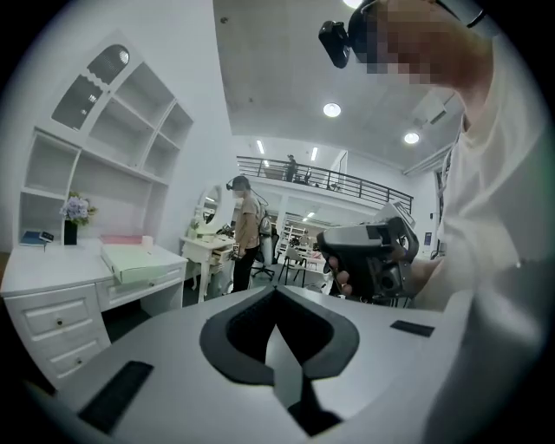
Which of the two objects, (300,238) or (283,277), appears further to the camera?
(300,238)

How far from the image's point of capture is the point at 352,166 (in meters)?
4.551

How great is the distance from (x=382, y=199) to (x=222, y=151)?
17.614ft

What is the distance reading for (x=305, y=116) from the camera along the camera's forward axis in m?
3.824

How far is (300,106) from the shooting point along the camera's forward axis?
11.757 ft

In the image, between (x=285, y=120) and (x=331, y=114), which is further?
(x=285, y=120)

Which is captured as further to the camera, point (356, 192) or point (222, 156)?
point (356, 192)

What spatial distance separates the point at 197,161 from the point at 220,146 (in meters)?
0.573

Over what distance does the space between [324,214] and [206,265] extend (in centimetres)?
456.8

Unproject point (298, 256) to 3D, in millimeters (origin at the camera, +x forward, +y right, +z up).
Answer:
(2822, 522, -733)

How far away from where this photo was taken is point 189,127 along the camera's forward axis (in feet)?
2.892

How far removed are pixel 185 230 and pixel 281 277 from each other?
2.205 m

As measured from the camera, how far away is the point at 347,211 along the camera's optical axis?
424.2cm

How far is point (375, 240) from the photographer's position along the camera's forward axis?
0.143 m

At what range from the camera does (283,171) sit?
15.467 feet

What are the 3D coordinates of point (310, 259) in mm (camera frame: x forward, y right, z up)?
(3953, 1093, -1148)

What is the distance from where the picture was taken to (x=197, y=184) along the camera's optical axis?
1474 millimetres

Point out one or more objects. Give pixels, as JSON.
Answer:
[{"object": "shelf", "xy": [108, 131]}, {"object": "board", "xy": [138, 259]}]
